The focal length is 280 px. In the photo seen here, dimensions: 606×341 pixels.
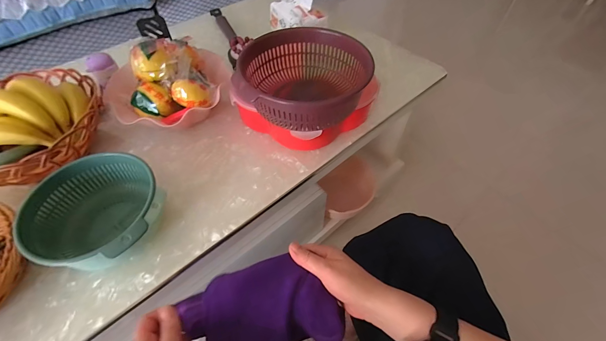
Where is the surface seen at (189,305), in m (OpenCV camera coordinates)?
(-0.130, 0.155, 0.323)

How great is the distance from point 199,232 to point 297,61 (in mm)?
350

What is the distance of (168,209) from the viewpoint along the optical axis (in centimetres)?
45.0

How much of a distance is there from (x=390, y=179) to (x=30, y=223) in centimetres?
88.9

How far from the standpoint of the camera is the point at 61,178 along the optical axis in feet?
1.32

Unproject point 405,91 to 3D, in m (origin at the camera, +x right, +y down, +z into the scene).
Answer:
(0.222, -0.171, 0.609)

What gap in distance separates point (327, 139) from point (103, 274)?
1.319ft

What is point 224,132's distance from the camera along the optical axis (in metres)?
0.55

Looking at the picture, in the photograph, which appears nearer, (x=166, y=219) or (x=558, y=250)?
(x=166, y=219)

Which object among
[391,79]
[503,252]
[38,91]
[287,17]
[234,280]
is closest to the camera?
[234,280]

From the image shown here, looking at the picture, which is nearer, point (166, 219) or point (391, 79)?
point (166, 219)

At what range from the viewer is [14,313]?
14.11 inches

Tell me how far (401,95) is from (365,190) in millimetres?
350

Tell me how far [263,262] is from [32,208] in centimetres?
31.9

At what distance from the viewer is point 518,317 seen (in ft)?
3.52

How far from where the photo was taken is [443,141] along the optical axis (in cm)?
94.1

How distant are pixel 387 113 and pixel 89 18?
131.9cm

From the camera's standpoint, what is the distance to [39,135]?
417 mm

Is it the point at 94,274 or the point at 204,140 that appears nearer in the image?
the point at 94,274

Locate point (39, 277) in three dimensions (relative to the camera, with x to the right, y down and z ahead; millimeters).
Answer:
(-361, 146, 386)

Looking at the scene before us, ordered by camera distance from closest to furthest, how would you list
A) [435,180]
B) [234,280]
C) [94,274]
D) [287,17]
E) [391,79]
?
1. [234,280]
2. [94,274]
3. [391,79]
4. [287,17]
5. [435,180]

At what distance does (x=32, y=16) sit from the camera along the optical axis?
41.66 inches

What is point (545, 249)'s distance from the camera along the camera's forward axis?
1.00 meters
